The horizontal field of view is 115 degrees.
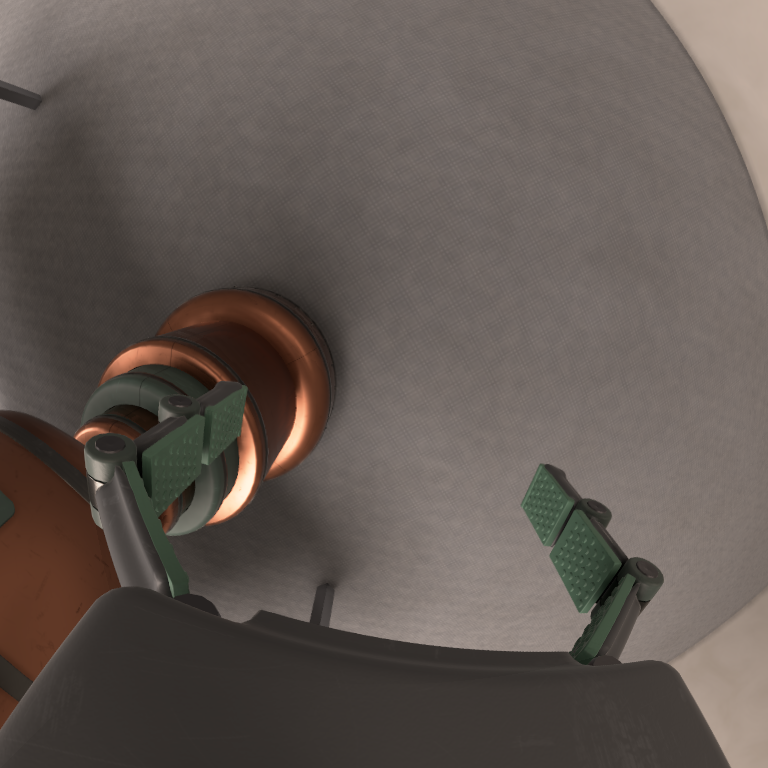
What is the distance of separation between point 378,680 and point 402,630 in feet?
5.392

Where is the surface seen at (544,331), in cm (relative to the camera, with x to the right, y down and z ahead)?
(45.5, -14.9, 101.4)

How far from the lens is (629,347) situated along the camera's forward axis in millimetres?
1020

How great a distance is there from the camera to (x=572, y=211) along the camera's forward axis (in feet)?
3.007

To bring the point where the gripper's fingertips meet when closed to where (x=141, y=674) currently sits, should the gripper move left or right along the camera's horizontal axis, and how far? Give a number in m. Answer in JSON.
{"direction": "left", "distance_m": 0.028}

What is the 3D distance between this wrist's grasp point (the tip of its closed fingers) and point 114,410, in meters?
0.511

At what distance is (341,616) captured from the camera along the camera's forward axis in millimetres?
1330

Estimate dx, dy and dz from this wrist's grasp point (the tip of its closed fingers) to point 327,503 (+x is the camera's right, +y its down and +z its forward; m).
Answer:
(-0.184, 0.352, 1.007)

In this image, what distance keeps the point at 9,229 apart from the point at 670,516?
115.43 inches

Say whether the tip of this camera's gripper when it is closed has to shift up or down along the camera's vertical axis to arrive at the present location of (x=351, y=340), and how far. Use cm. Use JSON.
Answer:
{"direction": "up", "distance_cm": 14.8}

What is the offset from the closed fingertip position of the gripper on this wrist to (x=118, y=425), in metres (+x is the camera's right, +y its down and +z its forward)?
(-0.367, 0.027, 0.267)

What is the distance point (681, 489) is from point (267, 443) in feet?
4.994

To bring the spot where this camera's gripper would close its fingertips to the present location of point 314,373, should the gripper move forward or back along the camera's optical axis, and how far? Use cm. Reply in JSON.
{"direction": "forward", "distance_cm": 69.6}

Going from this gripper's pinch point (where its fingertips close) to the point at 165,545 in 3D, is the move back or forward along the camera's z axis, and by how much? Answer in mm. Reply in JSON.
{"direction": "back", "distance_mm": 103}

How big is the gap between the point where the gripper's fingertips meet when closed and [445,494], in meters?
1.058

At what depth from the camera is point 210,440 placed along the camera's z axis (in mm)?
132

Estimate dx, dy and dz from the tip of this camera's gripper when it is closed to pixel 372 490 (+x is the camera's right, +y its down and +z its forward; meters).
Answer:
(-0.039, 0.301, 0.990)

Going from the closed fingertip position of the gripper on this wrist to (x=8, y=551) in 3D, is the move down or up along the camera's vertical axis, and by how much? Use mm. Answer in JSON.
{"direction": "down", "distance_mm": 87}

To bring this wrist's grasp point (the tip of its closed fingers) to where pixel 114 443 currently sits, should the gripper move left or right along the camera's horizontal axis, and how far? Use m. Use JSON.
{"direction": "left", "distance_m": 0.078}

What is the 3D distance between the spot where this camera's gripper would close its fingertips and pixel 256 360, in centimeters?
60.6
